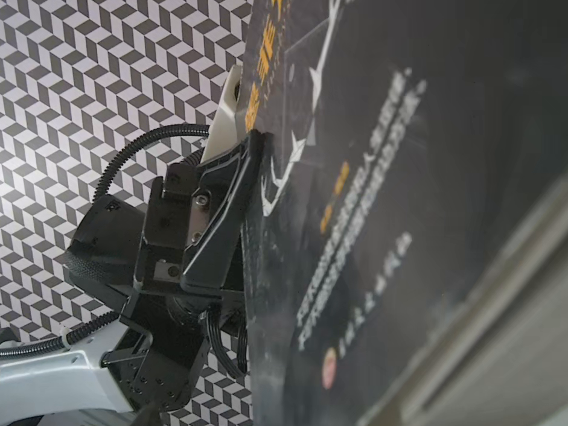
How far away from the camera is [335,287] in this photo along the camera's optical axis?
0.073 m

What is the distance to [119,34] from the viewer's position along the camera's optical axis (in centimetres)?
55.1

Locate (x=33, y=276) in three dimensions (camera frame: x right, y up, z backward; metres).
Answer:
(-0.417, -0.098, -0.641)

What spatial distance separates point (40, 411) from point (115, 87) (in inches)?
15.89

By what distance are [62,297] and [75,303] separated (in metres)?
0.023

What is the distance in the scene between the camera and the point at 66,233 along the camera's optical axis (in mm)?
627

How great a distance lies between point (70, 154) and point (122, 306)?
15.22 inches

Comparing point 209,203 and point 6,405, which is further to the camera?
point 6,405

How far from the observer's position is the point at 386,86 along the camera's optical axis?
6.2 cm

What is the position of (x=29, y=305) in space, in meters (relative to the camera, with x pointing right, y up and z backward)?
(-0.429, -0.145, -0.654)

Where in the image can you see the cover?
(469,88)

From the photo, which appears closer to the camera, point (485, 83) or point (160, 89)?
point (485, 83)

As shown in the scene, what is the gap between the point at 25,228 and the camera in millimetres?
619

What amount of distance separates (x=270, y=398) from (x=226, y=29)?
0.550 metres

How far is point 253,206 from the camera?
163mm

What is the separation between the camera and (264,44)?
0.629ft

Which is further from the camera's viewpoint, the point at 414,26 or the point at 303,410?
the point at 303,410

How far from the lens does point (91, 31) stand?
1.790 feet
